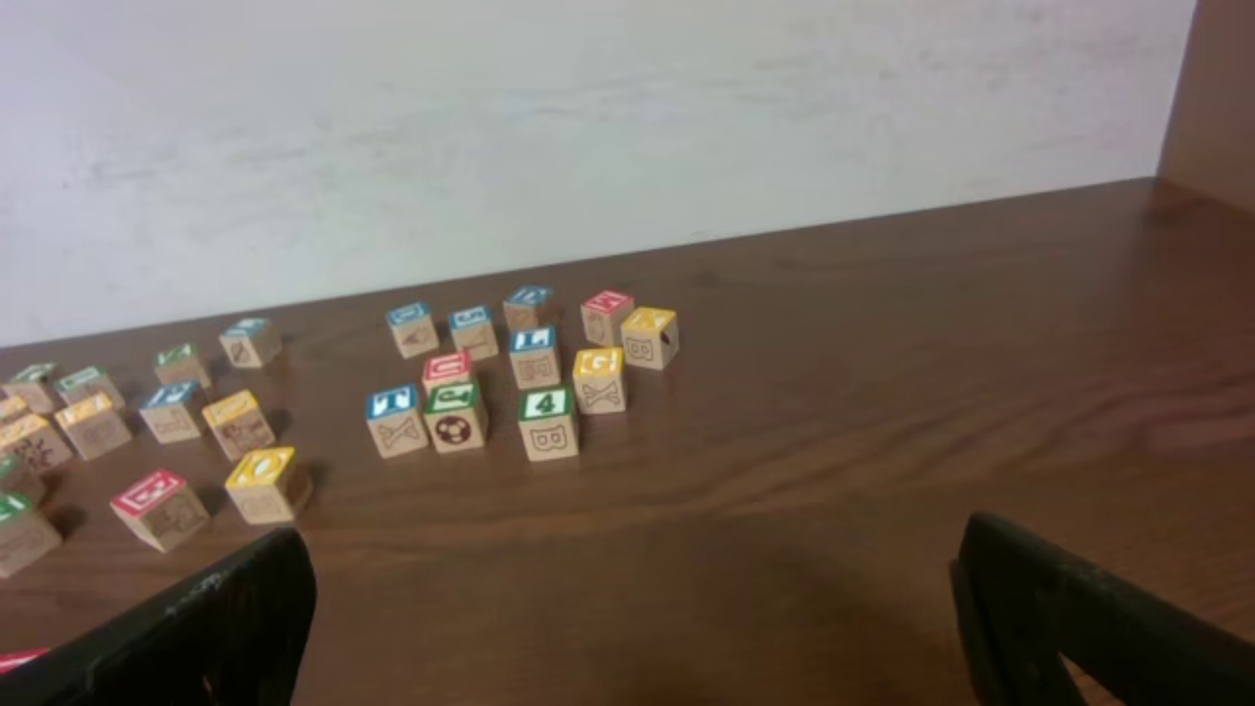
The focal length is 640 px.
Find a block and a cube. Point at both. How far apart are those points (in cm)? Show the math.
Block: at (159, 508), depth: about 34.1 cm
Cube: at (546, 418), depth: about 36.2 cm
Difference in the image plane: about 21.2 cm
Depth difference = 36.2 - 34.1 = 2.1 cm
Straight-line distance = sqrt(difference in the image plane^2 + depth difference^2) = sqrt(21.2^2 + 2.1^2) = 21.3 cm
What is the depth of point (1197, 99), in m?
0.57
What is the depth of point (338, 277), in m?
0.62
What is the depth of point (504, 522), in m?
0.34
